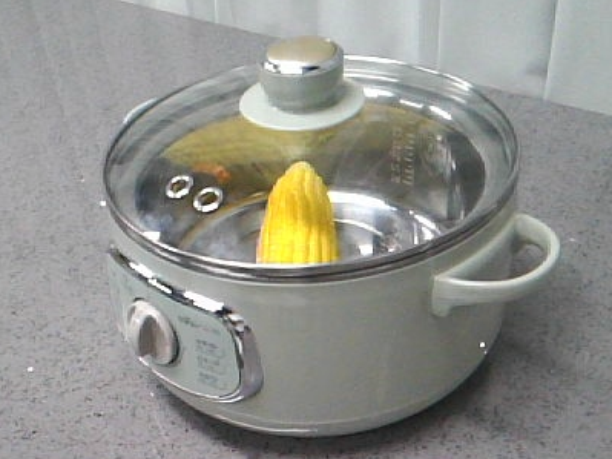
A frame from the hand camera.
The nearer to the camera, of the pot and the corn at (298, 235), is the pot.
Side to side, the width of the pot is about 23.8cm.
